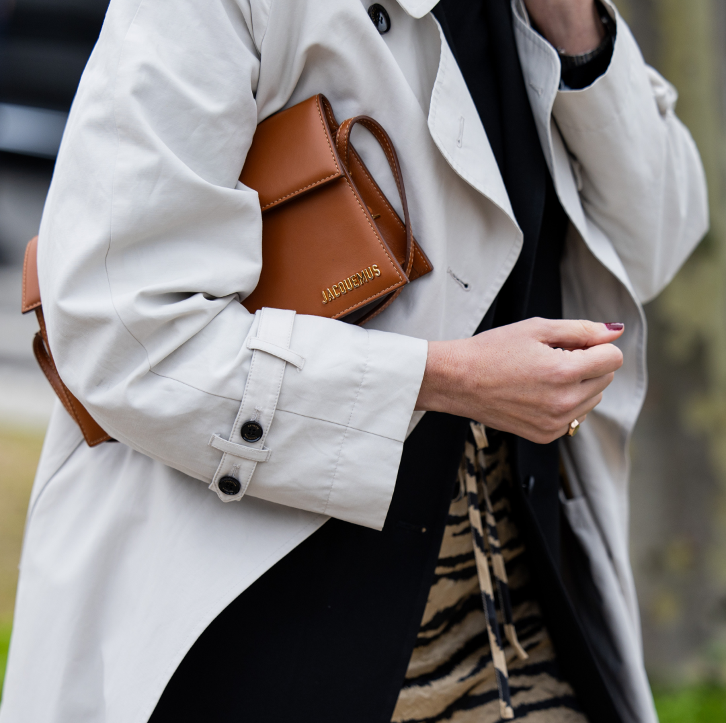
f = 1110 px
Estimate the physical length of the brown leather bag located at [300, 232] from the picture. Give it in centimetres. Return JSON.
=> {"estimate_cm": 26.5}
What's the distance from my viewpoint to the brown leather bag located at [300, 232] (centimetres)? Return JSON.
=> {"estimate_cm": 72.9}
